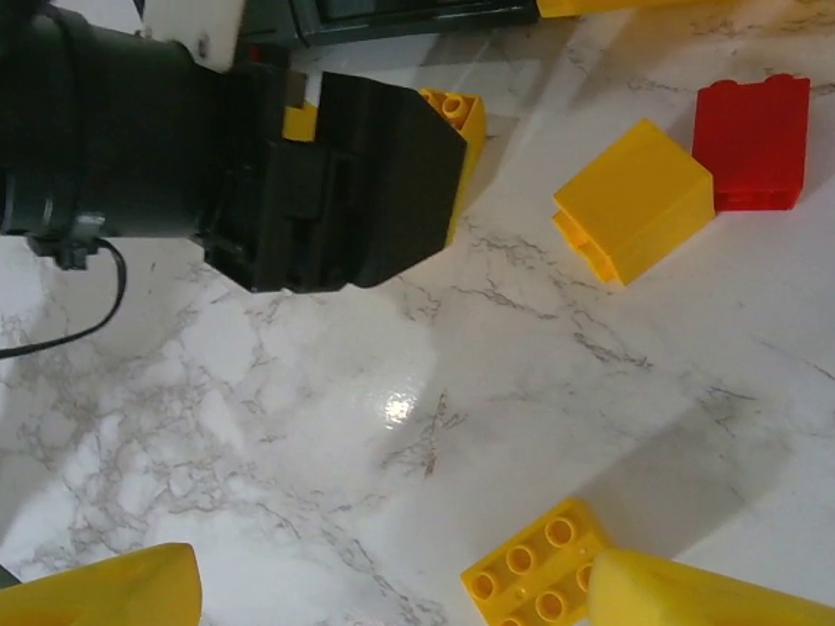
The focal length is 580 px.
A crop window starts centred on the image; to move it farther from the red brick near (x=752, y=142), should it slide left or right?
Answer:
left
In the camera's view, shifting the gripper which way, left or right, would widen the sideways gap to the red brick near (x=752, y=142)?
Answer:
left
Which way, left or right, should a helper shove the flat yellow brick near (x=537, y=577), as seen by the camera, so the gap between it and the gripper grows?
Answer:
right
